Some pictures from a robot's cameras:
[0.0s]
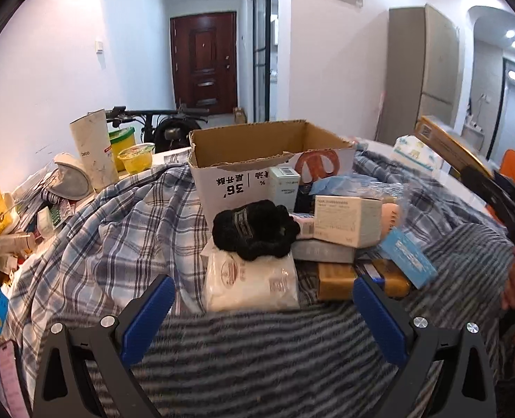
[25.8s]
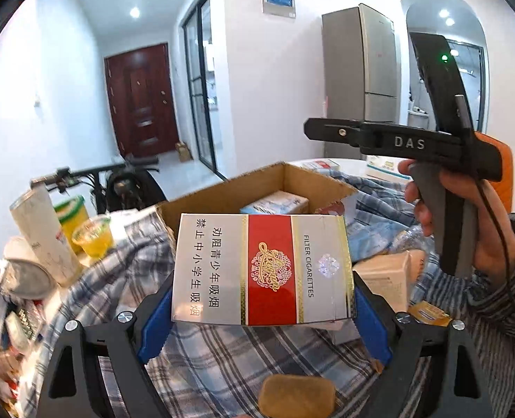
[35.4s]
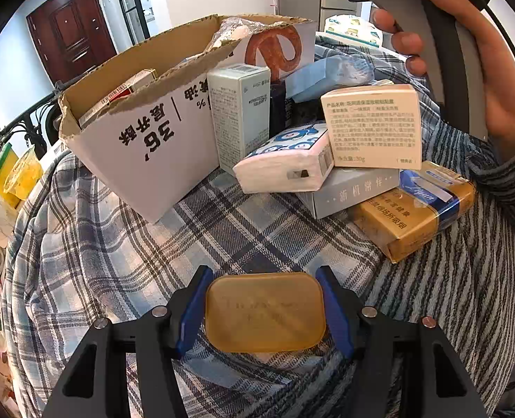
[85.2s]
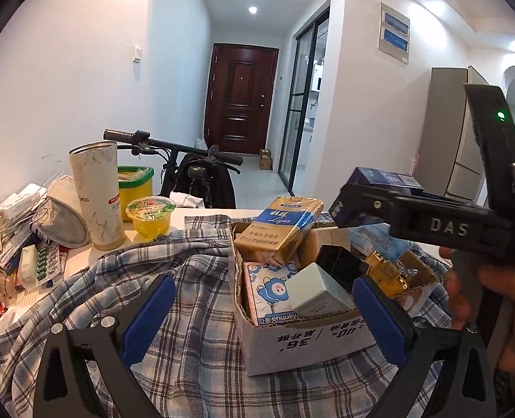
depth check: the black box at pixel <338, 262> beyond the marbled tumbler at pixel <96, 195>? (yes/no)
no

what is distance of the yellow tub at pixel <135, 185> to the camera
342mm

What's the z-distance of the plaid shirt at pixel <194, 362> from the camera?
152mm

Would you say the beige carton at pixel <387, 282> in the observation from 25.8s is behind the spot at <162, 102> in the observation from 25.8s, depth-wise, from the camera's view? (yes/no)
no

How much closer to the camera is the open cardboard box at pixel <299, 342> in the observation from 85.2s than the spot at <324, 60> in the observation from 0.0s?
1110mm

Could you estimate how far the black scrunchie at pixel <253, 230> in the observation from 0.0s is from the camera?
179mm

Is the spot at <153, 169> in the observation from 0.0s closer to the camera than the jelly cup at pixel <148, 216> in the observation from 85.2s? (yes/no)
no

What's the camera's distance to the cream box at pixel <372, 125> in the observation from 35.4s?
89mm

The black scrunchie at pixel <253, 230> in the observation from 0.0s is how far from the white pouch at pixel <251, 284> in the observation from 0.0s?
45mm

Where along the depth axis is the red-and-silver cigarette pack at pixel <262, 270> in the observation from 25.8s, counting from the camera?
95mm

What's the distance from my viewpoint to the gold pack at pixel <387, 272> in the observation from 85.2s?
168mm

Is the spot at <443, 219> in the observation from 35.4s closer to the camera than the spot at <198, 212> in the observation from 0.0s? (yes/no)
yes

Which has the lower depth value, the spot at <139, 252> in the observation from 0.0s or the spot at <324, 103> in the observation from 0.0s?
the spot at <139, 252> in the observation from 0.0s

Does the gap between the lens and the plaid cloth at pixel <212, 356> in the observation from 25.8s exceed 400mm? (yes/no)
no

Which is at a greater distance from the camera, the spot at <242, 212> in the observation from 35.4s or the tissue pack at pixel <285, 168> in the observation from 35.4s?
the spot at <242, 212> in the observation from 35.4s

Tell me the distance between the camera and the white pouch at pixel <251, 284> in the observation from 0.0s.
158mm

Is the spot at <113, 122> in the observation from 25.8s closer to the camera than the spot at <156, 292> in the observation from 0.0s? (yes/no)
no

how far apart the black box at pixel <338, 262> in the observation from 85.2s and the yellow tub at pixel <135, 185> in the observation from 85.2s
350mm

